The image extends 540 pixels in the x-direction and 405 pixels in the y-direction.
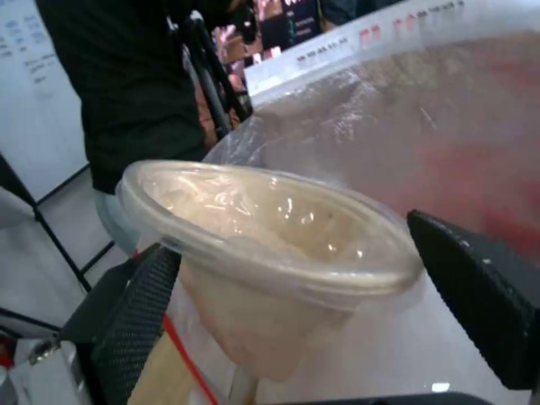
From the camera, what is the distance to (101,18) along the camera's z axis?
53.9 cm

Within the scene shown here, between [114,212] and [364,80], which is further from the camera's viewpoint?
[114,212]

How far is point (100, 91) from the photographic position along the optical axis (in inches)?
23.48

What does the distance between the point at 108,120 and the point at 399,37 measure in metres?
0.612

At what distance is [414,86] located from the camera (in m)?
0.259

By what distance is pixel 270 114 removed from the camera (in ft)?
0.977

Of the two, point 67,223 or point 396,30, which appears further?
point 67,223

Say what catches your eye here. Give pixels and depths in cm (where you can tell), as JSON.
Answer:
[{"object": "bowl", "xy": [265, 248]}, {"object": "bag", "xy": [428, 129], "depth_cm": 26.8}]

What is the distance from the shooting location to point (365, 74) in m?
0.274

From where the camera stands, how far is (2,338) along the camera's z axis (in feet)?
4.973

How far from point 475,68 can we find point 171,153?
0.597 m

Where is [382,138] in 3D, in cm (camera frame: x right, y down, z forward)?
(12.2, -5.2, 29.0)

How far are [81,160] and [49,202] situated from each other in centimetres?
28.1

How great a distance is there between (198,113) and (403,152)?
587mm

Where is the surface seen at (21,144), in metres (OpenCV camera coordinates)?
(-1.455, -0.253, 1.579)

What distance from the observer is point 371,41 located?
269 millimetres

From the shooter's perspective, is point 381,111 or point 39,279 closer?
point 381,111

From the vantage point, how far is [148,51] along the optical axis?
608 mm
